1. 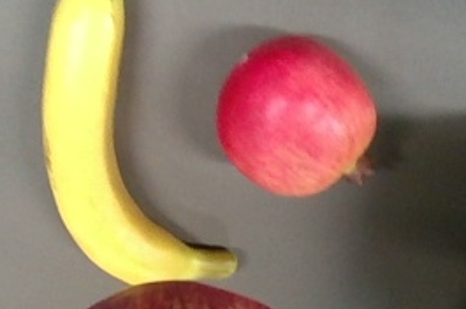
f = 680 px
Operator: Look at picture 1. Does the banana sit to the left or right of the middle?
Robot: left
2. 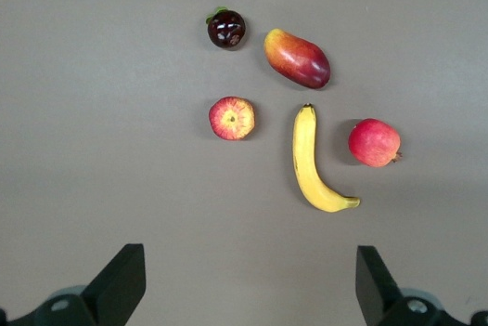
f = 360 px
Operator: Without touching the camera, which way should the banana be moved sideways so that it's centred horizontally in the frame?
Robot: left
